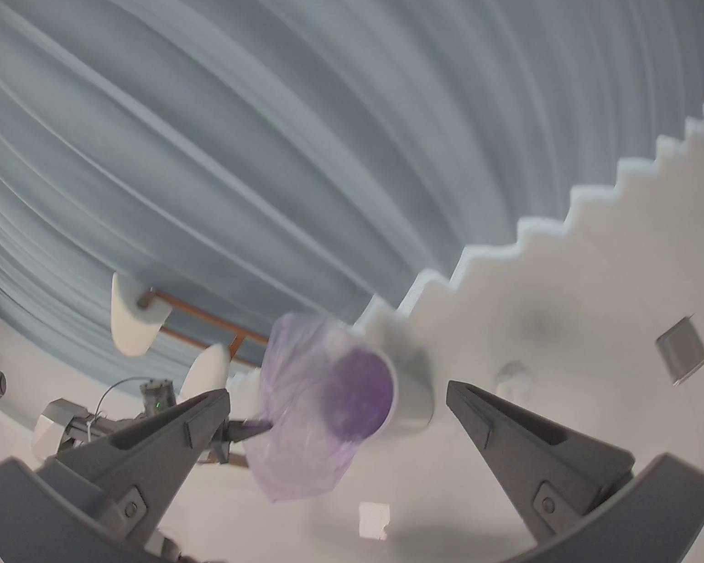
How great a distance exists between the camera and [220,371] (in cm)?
57.4

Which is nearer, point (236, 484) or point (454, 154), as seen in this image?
point (454, 154)

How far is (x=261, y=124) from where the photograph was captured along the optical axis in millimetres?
431

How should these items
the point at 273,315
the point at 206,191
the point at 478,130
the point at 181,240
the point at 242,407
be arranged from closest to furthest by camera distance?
the point at 478,130 → the point at 206,191 → the point at 181,240 → the point at 273,315 → the point at 242,407

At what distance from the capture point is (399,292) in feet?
2.563

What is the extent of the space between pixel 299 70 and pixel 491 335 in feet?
2.417

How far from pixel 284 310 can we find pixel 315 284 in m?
0.181

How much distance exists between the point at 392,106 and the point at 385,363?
52.7 centimetres

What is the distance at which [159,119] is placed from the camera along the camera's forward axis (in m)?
0.328

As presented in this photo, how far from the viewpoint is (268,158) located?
1.504ft

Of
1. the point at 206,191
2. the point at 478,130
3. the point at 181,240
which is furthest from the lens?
the point at 181,240

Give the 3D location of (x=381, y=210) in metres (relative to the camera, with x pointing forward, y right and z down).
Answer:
(0.571, 0.074, -0.176)

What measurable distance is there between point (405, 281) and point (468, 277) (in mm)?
205

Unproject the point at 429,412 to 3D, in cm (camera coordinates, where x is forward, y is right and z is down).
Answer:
(55.9, 20.5, 34.2)

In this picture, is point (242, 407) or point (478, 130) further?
point (242, 407)

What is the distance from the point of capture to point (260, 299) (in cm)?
78.8

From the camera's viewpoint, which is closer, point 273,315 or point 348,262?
point 348,262

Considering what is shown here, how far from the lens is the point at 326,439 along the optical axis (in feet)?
1.326

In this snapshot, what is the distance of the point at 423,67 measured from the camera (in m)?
0.306

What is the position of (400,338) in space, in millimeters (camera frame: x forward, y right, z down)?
(774, 164, 191)

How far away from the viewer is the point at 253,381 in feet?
4.047

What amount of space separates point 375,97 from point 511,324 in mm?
623

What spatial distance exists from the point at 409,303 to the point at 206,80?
2.772ft
